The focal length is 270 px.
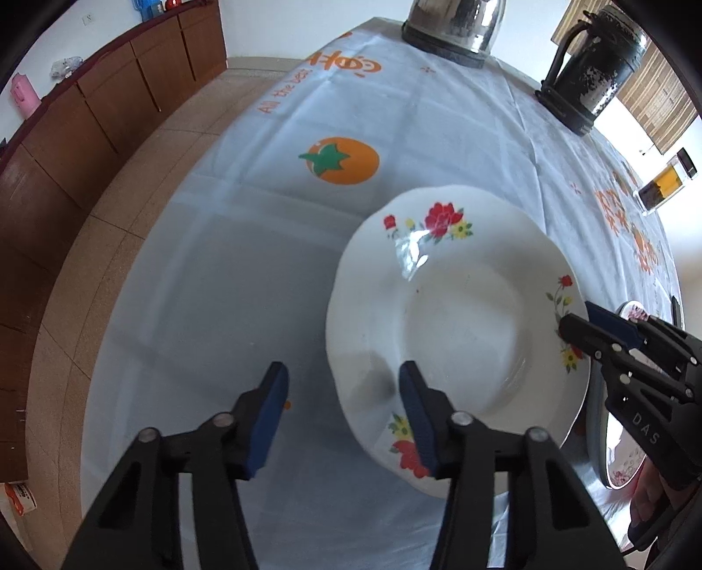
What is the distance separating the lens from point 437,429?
0.072 metres

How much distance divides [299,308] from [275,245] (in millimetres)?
41

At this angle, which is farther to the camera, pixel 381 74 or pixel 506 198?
pixel 381 74

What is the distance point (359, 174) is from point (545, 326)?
0.167m

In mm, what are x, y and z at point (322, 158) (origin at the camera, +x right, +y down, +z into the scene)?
(-15, -103, 175)

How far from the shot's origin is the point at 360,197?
168mm

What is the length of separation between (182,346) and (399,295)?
125mm

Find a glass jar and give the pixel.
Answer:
(667, 184)

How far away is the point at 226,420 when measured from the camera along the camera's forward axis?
7.4cm

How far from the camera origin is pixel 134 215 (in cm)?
103.1

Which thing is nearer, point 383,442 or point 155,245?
point 383,442

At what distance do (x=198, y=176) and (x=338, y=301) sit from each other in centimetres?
14.7

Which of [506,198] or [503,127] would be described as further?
[503,127]

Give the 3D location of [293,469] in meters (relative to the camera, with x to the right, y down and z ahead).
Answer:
(-0.026, 0.088, 0.118)

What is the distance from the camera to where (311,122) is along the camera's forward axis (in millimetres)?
187

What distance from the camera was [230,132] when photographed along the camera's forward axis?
0.580 feet

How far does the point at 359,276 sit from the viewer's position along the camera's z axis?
12.3 centimetres

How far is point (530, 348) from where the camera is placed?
144 millimetres
